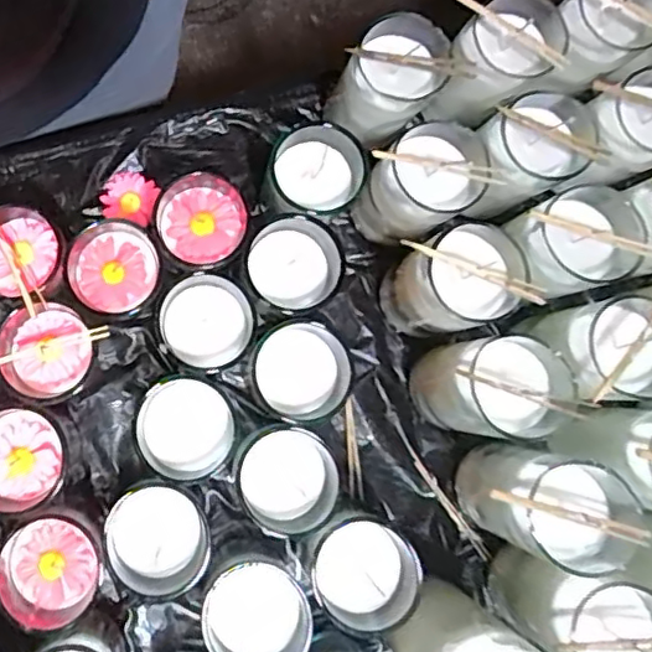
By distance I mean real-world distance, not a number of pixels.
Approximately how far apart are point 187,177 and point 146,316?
122 mm

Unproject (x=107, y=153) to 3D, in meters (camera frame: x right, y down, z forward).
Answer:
(-0.192, -0.150, 0.558)

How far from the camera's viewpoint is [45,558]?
1.524 ft

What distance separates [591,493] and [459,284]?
156 millimetres

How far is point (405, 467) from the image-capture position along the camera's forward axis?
0.589m

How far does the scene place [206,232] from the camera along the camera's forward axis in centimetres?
50.2

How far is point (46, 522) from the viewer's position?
46.5 centimetres

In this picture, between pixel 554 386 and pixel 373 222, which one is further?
pixel 373 222

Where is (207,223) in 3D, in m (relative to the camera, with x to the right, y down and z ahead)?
(-0.091, -0.077, 0.501)

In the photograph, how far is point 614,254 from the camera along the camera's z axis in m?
0.531

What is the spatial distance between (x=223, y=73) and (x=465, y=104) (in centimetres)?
90.5

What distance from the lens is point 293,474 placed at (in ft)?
1.908

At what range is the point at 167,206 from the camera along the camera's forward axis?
50.7 centimetres

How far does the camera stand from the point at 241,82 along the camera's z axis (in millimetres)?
1343

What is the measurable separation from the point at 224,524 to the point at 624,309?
1.081 feet

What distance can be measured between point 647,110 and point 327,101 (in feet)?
0.775

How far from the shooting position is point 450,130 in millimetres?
499

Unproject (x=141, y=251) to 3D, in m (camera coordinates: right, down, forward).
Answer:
(-0.140, -0.056, 0.494)

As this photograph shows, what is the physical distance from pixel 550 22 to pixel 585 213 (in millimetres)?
142
